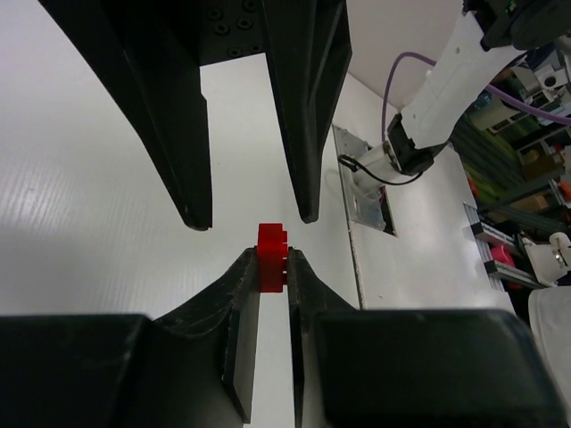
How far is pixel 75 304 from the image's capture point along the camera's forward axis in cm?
27.6

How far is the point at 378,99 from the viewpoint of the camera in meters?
0.858

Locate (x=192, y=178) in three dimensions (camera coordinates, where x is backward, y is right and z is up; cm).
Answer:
(-13.1, -3.6, 1.3)

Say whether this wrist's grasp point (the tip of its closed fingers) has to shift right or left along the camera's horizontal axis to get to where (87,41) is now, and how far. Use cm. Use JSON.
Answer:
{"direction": "left", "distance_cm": 5.3}

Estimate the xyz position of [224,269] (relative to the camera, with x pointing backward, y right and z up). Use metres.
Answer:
(-0.380, -0.070, -0.060)

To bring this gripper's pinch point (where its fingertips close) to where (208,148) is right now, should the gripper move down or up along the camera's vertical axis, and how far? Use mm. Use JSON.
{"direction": "up", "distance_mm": 47}

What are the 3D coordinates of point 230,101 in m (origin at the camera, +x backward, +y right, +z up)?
(-0.503, -0.084, 0.163)

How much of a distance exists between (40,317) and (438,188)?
0.952 metres

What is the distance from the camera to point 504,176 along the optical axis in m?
4.708

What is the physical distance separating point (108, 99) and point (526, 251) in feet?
3.821

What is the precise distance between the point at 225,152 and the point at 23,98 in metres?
0.212

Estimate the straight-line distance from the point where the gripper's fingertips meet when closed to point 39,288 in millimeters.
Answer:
221

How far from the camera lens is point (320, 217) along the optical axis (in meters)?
0.529

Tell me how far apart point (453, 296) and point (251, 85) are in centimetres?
56.0

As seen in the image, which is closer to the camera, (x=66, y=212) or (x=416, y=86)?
(x=66, y=212)

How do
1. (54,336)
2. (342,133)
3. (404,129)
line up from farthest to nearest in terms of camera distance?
(342,133), (404,129), (54,336)

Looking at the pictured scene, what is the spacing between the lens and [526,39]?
0.317m

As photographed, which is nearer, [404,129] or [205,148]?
[205,148]

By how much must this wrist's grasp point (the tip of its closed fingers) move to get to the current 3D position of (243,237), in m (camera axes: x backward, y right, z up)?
(-0.266, -0.048, -0.009)

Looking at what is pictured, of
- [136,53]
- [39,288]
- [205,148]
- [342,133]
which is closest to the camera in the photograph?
[136,53]

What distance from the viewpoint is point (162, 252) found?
342mm

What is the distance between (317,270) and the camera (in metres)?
0.475

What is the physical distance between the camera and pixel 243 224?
1.390 ft

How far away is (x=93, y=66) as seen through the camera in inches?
4.23

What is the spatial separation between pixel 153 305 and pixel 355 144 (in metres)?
0.501

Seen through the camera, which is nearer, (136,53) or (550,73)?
(136,53)

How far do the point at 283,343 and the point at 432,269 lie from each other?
41.6cm
